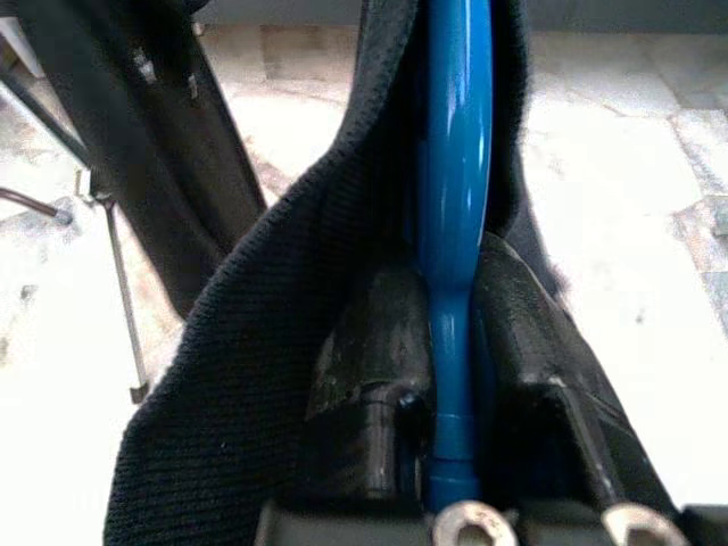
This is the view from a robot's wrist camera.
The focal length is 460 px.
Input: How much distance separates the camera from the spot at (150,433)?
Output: 71 mm.
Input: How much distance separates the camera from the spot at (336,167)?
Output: 70 mm.
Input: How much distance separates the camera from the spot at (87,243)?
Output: 1036 mm.
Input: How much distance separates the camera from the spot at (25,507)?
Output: 718 mm.
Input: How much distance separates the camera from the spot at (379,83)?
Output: 71 mm.
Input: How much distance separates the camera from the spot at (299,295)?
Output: 75 mm.
